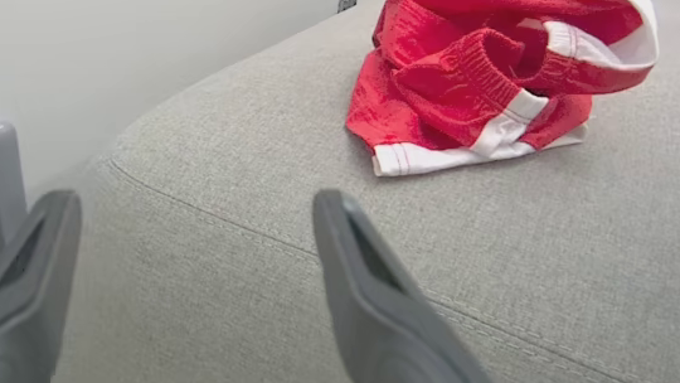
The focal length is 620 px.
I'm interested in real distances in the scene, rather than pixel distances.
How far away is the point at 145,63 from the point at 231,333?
573 mm

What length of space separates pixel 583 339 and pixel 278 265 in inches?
5.74

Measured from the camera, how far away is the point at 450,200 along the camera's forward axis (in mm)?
357

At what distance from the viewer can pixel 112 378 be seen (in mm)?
396

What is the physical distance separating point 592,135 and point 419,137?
13.0 centimetres

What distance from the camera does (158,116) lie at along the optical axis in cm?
44.0

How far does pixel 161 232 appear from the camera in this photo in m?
0.358

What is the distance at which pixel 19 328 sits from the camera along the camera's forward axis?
73mm

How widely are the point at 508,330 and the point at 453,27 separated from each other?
8.11 inches

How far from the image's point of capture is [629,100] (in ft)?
1.663

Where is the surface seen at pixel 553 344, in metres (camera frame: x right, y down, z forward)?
(0.093, 0.068, 0.302)

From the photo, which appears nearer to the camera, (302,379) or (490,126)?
(302,379)

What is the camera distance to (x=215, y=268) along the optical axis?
34.4 centimetres

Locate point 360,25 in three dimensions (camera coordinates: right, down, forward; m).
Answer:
(0.019, -0.169, 0.635)

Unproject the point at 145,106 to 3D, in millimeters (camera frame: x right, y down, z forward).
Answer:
(-277, -122, 845)

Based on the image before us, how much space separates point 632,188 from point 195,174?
0.824 feet

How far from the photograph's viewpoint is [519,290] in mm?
316

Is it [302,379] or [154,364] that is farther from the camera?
[154,364]

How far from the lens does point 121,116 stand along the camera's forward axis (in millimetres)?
798

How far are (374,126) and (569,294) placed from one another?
143 millimetres
